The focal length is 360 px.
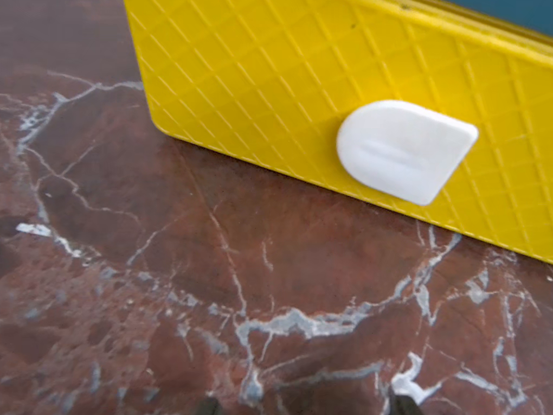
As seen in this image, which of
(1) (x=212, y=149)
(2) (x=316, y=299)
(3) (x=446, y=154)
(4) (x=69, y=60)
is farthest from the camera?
(4) (x=69, y=60)

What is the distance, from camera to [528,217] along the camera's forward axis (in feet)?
0.401

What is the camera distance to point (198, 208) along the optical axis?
0.464 feet

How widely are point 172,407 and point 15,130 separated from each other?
0.118m

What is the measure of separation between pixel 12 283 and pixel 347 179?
0.114 meters

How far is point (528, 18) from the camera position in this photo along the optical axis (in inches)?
3.26

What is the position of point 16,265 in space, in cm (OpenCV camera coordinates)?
(-8.2, 1.7, 12.3)

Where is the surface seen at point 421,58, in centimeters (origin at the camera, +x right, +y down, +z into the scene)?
(3.9, -3.7, 9.4)

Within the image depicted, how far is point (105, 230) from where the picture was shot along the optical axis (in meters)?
0.133

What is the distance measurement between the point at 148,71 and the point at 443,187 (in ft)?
0.358

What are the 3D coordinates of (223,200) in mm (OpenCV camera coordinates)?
(-20, -2, 144)

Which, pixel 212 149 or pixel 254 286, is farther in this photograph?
pixel 212 149

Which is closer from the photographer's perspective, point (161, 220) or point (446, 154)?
point (446, 154)

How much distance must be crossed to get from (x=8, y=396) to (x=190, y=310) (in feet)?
0.163

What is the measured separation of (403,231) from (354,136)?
5.2 centimetres

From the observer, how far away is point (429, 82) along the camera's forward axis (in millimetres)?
98

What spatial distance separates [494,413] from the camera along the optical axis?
0.111m

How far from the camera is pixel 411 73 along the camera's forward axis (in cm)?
9.8

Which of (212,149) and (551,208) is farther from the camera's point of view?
(212,149)

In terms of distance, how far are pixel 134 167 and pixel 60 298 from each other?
52mm

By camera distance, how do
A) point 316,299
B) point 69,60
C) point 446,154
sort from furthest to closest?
point 69,60
point 316,299
point 446,154

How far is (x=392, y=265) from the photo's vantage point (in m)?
0.137

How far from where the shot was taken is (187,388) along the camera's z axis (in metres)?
0.108
